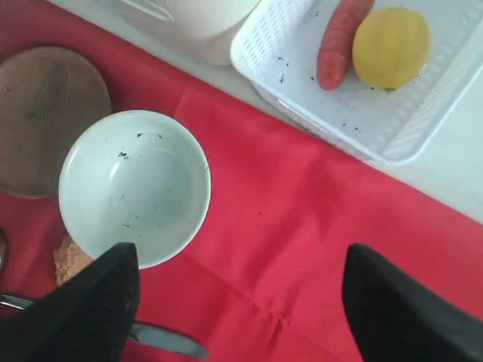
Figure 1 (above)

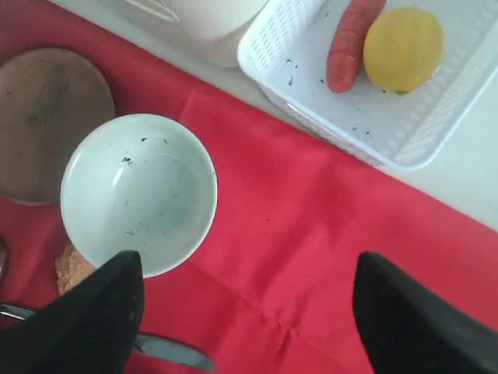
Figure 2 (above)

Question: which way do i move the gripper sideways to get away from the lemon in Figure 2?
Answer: left

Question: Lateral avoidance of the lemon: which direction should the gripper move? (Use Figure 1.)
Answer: left

